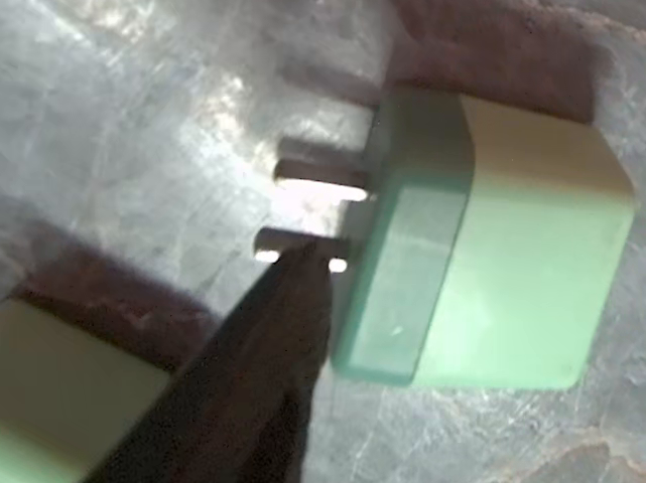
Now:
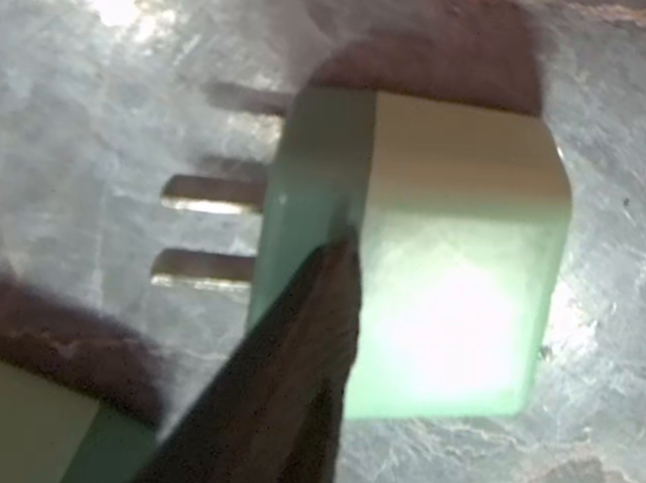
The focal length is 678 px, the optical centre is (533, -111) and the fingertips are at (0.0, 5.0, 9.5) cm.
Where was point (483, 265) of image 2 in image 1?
[561, 253]
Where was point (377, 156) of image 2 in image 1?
[478, 150]
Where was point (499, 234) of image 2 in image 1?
[578, 227]
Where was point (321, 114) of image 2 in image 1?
[416, 110]
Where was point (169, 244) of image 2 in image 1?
[249, 224]
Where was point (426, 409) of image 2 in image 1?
[489, 384]
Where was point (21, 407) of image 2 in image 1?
[104, 372]
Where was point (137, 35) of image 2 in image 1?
[245, 28]
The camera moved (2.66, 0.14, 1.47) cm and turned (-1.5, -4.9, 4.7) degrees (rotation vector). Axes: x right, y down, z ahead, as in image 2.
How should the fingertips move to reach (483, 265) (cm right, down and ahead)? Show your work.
Same point in image 1: (561, 253)
Lens distortion: small
Corrected for the turn = (561, 253) rotated by (1.5, 4.9, -4.7) degrees = (648, 228)
Parallax in x = 648 - 483 = 165 px
Pixels from centre = 648 - 533 = 115 px
Depth = (focal length * move right - pixels from centre * move ahead) / parallax = (678 * 2.66 - 115 * 1.47) / 165 = (1803.48 - 169.05) / 165 = 1634.43 / 165 = 9.9 cm
Right of the camera: about -0.7 cm
Down from the camera: about 5.1 cm
From the fingertips = (right, down, depth) - fingertips = (-0.7, 5.1, 9.9) - (0.0, 5.0, 9.5) = (-0.7, 0.1, 0.4) cm
Would the fingertips close on that exact spot? yes
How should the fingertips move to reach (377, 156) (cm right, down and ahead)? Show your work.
Same point in image 1: (478, 150)
Lens distortion: small
Corrected for the turn = (478, 150) rotated by (1.5, 4.9, -4.7) degrees = (557, 131)
Parallax in x = 557 - 377 = 180 px
Pixels from centre = 557 - 533 = 24 px
Depth = (focal length * move right - pixels from centre * move ahead) / parallax = (678 * 2.66 - 24 * 1.47) / 180 = (1803.48 - 35.28) / 180 = 1768.2 / 180 = 9.8 cm
Right of the camera: about -2.3 cm
Down from the camera: about 3.6 cm
From the fingertips = (right, down, depth) - fingertips = (-2.3, 3.6, 9.8) - (0.0, 5.0, 9.5) = (-2.3, -1.4, 0.3) cm
Would the fingertips close on that exact spot? maybe
